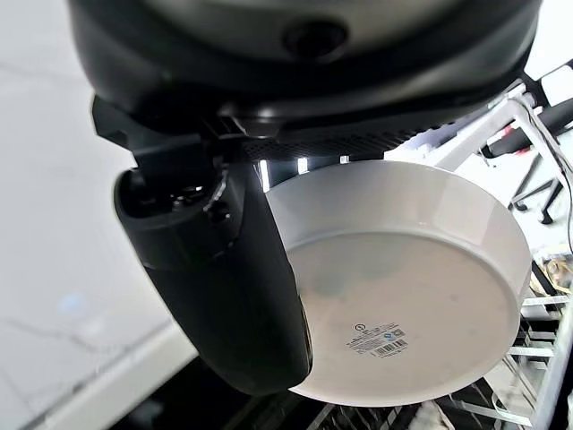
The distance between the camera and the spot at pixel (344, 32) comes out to 0.04 metres.
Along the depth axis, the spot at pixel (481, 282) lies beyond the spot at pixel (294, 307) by 0.03 metres.
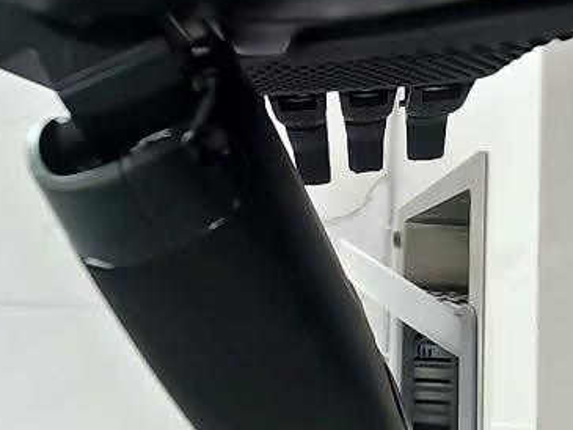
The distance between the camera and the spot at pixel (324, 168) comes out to 0.17 metres.
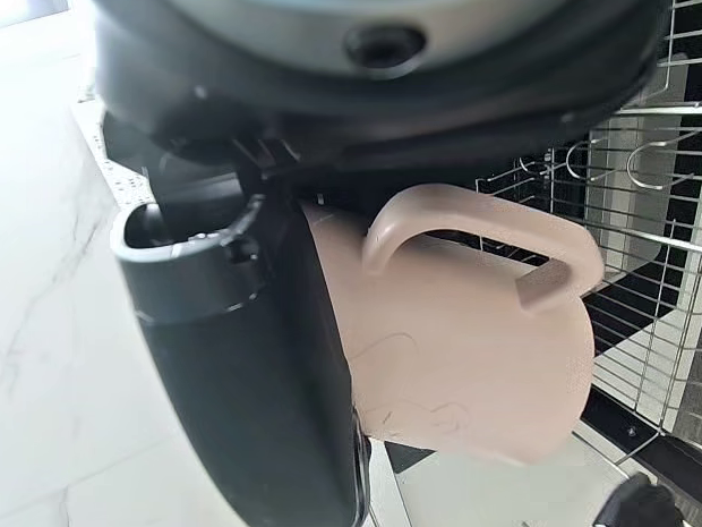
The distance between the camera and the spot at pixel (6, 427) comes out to 0.48 metres.
